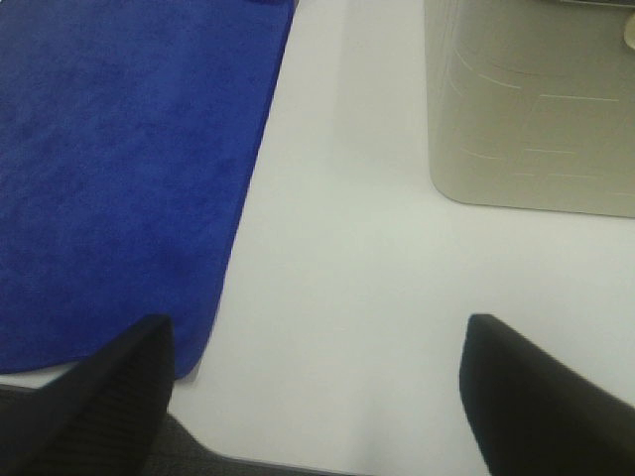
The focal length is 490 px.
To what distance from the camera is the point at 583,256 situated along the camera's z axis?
38.7 cm

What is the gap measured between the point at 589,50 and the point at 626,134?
0.267ft

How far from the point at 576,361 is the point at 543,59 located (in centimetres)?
20.2

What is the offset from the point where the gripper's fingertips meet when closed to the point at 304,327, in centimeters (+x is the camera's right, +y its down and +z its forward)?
(-1.0, 4.4, 23.0)

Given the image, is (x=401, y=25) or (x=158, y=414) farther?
(x=401, y=25)

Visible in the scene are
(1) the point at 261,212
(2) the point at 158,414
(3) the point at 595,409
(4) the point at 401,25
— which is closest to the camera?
(3) the point at 595,409

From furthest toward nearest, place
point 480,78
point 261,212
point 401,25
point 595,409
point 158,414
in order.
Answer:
point 401,25 > point 261,212 > point 480,78 > point 158,414 > point 595,409

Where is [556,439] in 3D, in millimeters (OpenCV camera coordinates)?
(38, 35, 80)

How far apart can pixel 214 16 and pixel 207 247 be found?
294 millimetres

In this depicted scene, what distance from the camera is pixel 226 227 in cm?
39.5

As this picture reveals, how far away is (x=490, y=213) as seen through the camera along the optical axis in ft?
1.340

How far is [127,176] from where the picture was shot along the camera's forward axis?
16.56 inches

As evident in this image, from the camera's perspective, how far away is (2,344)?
13.24 inches

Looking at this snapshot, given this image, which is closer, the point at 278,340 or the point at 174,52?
the point at 278,340

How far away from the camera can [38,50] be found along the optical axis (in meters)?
0.508

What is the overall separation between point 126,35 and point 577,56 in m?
0.437

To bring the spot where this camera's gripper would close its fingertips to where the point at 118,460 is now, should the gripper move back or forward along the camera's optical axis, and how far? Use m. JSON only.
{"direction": "back", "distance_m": 0.030}

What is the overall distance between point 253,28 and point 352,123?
0.172 m

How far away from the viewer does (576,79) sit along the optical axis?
28.6 centimetres

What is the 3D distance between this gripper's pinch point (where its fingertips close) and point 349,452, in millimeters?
218

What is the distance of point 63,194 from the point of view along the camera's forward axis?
40.8cm

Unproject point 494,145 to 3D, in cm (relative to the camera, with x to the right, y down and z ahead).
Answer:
(12.2, -5.2, 34.5)

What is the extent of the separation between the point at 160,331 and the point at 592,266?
36.7cm

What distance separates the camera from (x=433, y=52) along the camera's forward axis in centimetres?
44.4

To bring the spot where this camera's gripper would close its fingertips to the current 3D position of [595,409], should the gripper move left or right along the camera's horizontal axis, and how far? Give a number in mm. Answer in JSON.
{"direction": "right", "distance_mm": 43}

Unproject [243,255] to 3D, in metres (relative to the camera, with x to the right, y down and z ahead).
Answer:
(-0.057, 0.027, 0.382)

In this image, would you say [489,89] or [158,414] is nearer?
[158,414]
